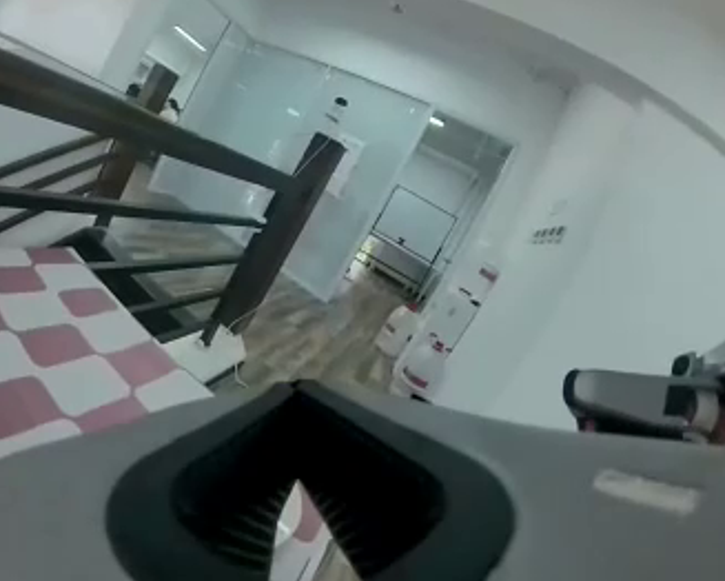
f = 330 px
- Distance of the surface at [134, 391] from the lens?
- around 0.36 m
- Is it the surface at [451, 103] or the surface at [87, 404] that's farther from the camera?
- the surface at [451, 103]
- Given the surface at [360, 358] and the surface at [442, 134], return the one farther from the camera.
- the surface at [442, 134]
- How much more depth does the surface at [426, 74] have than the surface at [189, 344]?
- around 1.79 m
